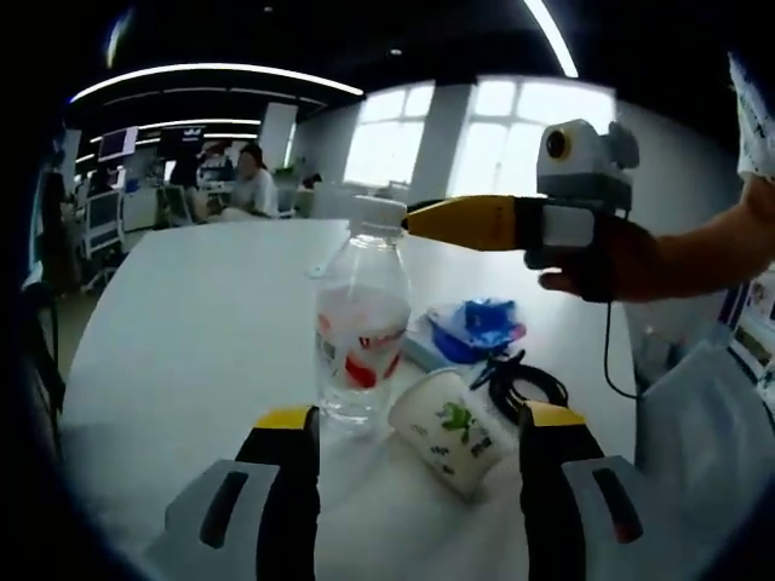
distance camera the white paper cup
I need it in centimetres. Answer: 15.9 centimeters
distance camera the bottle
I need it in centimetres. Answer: 13.7 centimeters
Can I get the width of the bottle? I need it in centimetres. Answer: 5.6 centimeters
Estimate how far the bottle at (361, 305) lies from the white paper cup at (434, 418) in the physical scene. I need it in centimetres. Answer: 9.0 centimeters
